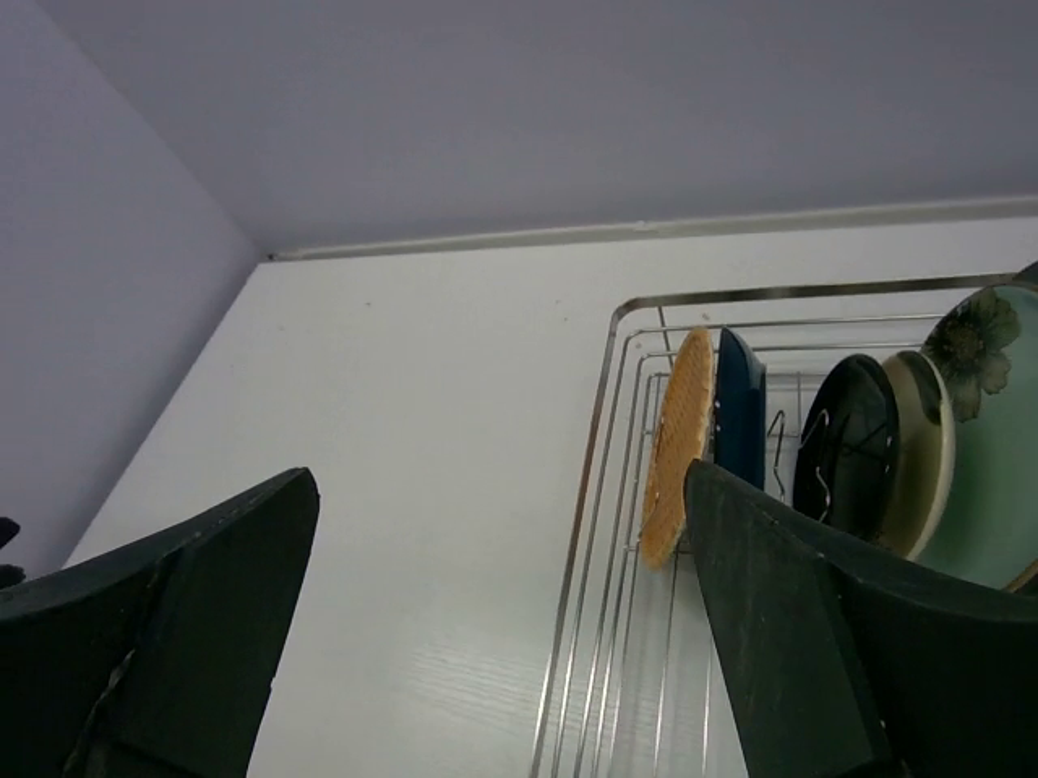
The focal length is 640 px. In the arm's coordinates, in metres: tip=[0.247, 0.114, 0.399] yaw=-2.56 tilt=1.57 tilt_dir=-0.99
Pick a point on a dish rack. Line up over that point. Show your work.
Dish rack: pixel (633, 696)
Going straight down, the gripper lands at: (710, 766)
Error right in the picture: about -0.046 m
Error up in the picture: about 0.048 m
Picture right, in the arm's axes = (cos(yaw), sin(yaw)) = (cos(-2.56), sin(-2.56)) = (-0.836, -0.549)
Picture up, in the arm's axes = (-sin(yaw), cos(yaw)) = (0.549, -0.836)
Move = error right * picture right + error up * picture up = -0.046 * (-0.836, -0.549) + 0.048 * (0.549, -0.836) = (0.065, -0.015) m
New position = tip + move = (0.247, 0.114) + (0.065, -0.015) = (0.312, 0.099) m
Length of the move = sqrt(0.065^2 + (-0.015)^2) = 0.067 m
Already lined up (within 0.02 m)? 0.067 >= 0.02, so no
